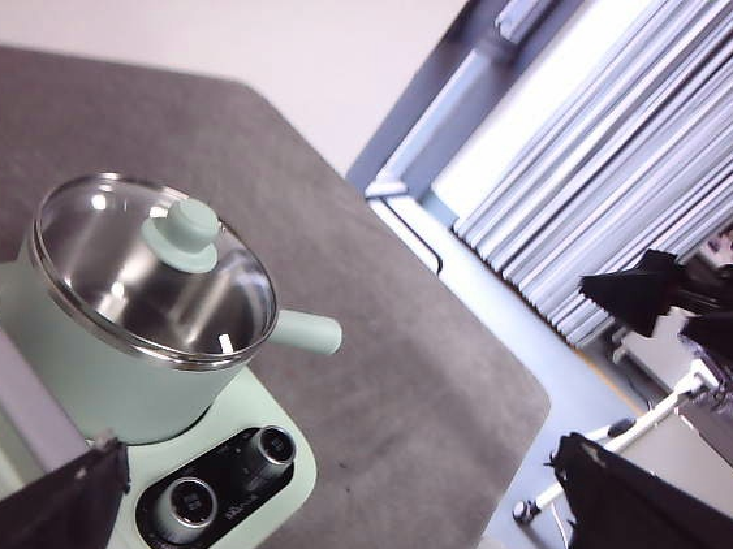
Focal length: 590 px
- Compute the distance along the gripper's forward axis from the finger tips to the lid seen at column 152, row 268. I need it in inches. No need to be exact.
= 9
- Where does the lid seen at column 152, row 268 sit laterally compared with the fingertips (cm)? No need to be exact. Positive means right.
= -11
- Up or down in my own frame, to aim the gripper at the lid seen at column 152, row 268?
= down
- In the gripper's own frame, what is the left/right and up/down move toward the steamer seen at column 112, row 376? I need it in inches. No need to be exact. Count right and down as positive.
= [-5, 3]
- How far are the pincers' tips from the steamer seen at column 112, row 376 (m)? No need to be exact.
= 0.24
